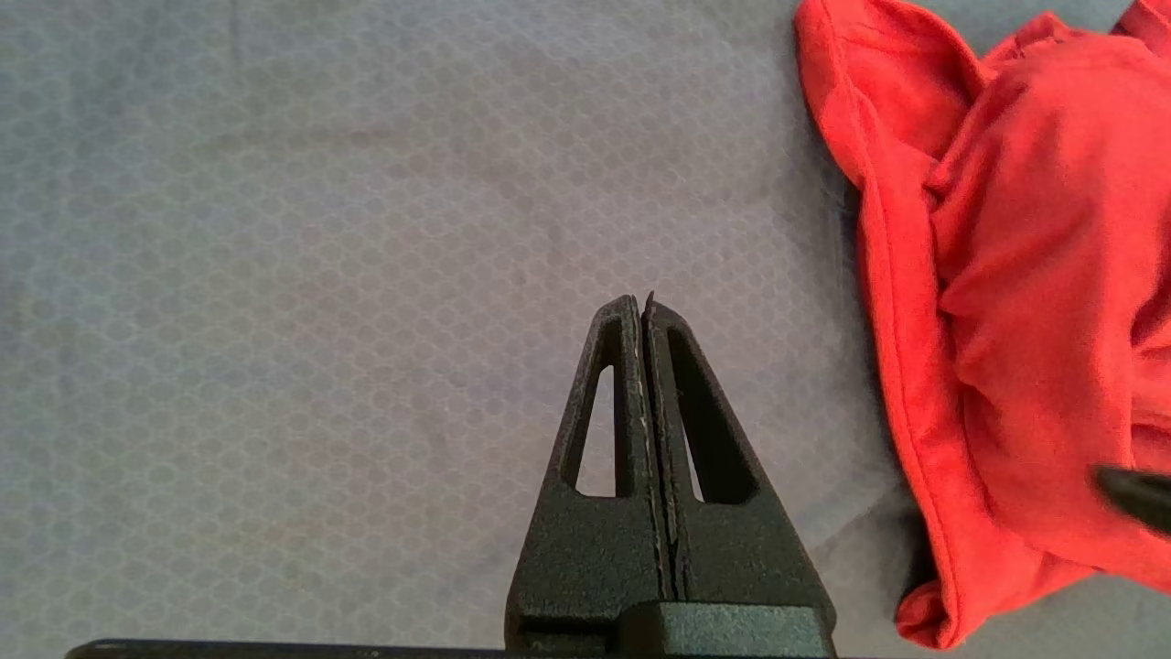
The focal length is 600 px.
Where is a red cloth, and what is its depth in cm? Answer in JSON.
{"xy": [1002, 149], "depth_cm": 22.7}
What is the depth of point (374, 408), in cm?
20.5
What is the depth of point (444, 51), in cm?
21.0
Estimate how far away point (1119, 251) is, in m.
0.204
